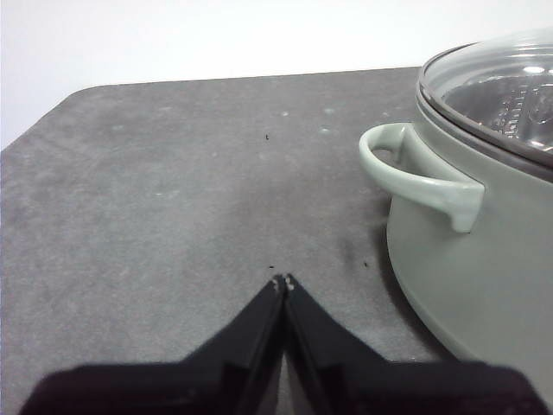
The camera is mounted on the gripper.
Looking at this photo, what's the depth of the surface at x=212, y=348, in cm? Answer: about 8.4cm
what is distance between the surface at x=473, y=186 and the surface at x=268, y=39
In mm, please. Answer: about 634mm
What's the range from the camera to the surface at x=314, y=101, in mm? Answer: about 612mm
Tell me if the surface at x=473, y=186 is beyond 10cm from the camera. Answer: yes
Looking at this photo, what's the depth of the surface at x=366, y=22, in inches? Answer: about 27.9in
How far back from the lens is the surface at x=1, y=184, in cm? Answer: about 43.6cm
